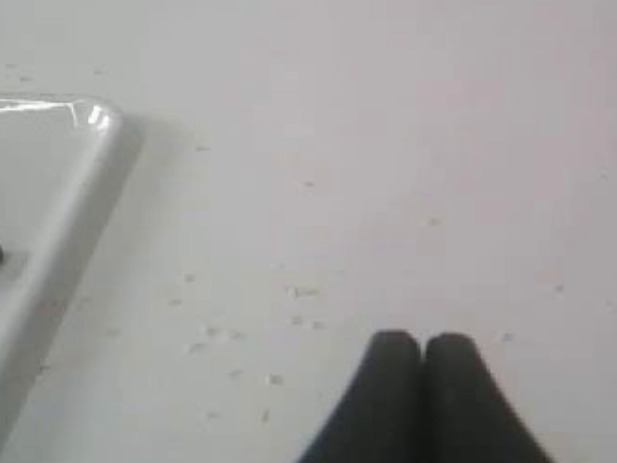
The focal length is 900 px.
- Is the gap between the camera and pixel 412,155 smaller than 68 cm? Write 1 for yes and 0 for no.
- 1
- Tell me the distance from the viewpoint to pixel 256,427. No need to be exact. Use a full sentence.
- The depth of pixel 256,427 is 29 cm.
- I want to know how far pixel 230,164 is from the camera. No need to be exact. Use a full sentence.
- Pixel 230,164 lies at roughly 41 cm from the camera.
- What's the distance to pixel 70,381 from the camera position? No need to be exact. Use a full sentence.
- The camera is separated from pixel 70,381 by 31 cm.
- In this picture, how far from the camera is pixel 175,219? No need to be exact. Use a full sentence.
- Pixel 175,219 has a depth from the camera of 38 cm.
